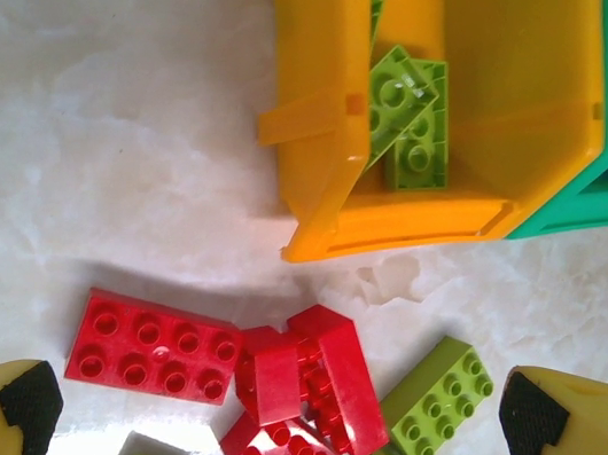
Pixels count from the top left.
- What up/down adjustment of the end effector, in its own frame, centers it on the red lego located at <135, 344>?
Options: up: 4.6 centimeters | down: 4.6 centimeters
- down: 4.6 centimeters
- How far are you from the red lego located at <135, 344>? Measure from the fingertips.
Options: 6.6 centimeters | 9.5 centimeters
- 9.5 centimeters
